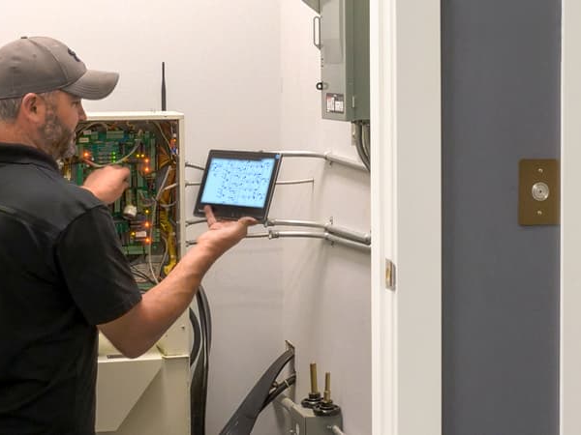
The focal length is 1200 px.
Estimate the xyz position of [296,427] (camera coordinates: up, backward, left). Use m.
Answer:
(-0.80, -4.53, -0.02)

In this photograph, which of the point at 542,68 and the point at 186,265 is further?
the point at 186,265

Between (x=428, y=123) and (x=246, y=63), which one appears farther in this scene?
(x=246, y=63)

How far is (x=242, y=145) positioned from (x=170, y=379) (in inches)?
43.2

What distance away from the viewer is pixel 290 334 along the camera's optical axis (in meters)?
4.98

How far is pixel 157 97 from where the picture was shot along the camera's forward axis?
4.74 metres

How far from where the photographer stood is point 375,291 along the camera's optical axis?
7.11 feet

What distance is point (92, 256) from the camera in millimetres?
2319

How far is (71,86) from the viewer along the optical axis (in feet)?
8.81

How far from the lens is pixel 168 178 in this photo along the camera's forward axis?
424 cm

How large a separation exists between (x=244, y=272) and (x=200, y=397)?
544 mm

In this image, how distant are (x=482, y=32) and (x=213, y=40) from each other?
113 inches

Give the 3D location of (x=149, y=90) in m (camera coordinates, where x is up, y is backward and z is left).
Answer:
(0.50, -4.73, 0.55)

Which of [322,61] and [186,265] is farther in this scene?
[322,61]

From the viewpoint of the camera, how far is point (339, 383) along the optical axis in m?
4.41

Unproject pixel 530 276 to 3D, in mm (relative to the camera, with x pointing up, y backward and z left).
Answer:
(-105, -2094, -424)

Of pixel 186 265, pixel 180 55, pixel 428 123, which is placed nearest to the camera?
pixel 428 123

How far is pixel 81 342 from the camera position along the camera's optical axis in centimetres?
247

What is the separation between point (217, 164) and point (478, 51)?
1915 millimetres

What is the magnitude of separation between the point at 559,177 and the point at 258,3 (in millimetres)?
2916

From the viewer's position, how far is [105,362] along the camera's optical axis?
4082mm

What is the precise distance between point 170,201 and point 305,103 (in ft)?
2.17

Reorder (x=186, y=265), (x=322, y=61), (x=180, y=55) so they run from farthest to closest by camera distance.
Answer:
(x=180, y=55), (x=322, y=61), (x=186, y=265)
